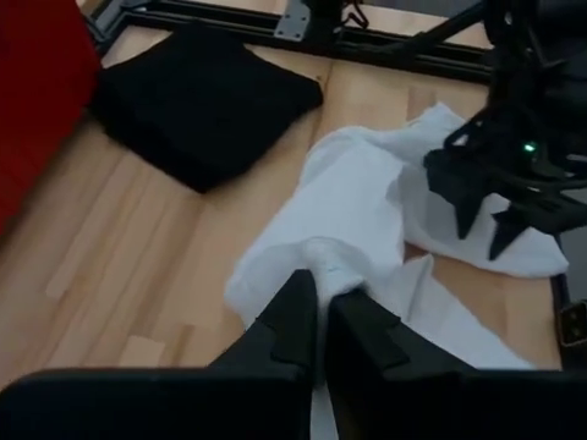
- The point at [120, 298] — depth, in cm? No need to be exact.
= 45
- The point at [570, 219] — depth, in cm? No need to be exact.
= 35
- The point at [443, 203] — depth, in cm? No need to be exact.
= 48
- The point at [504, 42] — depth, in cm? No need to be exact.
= 35
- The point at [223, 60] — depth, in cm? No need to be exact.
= 64
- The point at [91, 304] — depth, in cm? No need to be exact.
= 44
